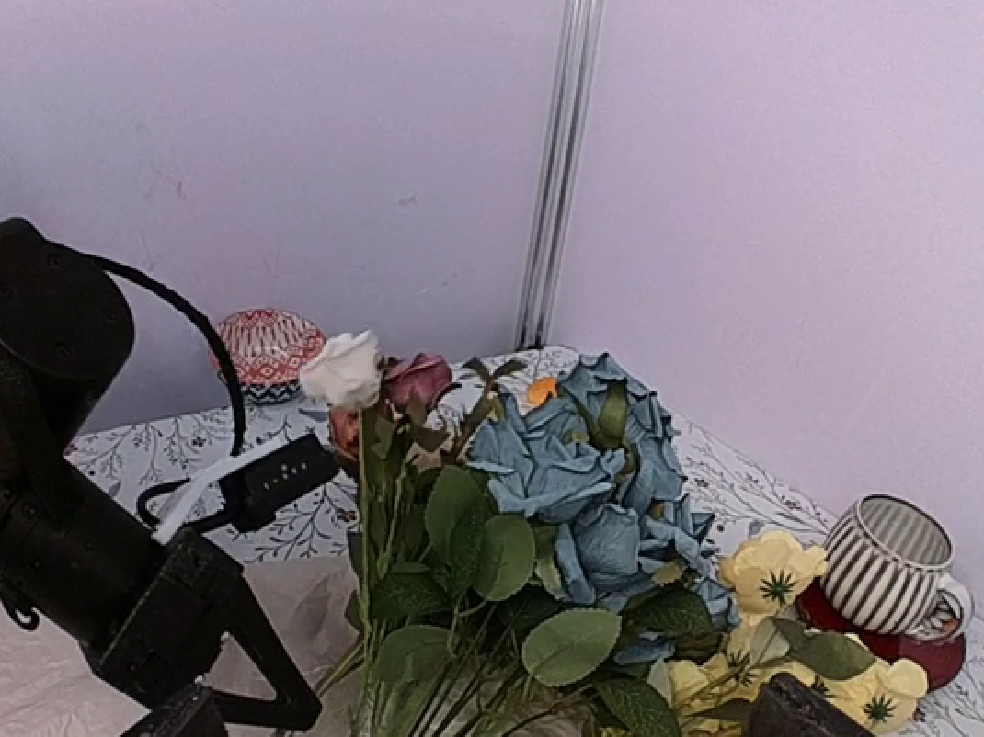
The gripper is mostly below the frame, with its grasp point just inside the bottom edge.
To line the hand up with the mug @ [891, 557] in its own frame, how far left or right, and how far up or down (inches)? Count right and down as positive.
[+10.7, +6.0]
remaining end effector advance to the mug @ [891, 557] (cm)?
20.6
